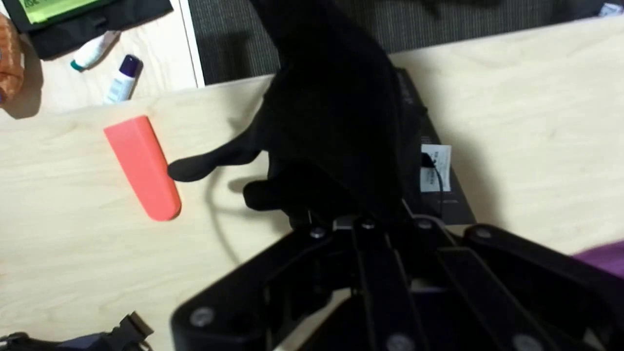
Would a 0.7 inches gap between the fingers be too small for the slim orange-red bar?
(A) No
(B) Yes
B
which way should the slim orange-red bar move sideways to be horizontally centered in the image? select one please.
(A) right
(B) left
A
